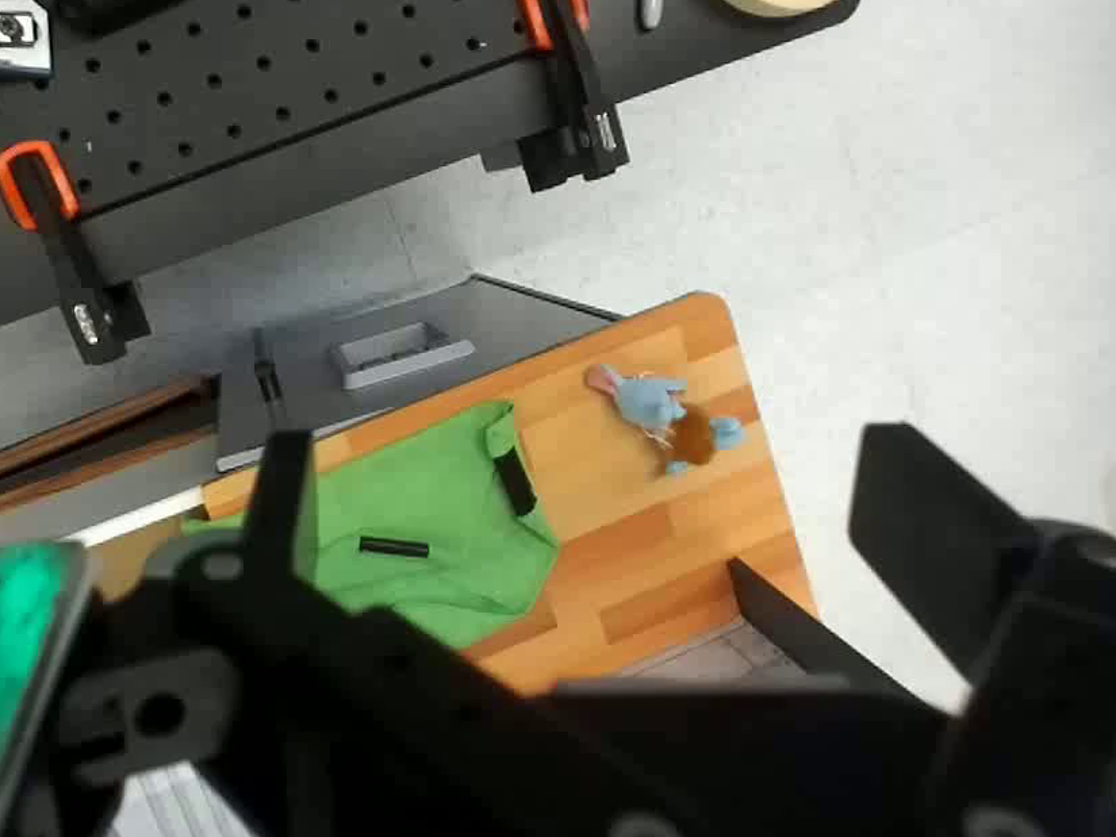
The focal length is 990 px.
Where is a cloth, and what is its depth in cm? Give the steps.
Position in the image: (418, 492)
Edges: (391, 447), (477, 640)
Apparent size = sqrt((477 - 391)^2 + (640 - 447)^2) = 211 px
Real size: about 14.8 cm
Depth = focal length * real size / apparent size = 990 * 14.8 / 211 = 69.4 cm
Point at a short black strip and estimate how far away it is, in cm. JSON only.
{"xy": [509, 463], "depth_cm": 66.6}
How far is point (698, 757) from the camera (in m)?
0.087
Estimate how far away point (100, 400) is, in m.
1.228
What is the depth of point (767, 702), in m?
0.095
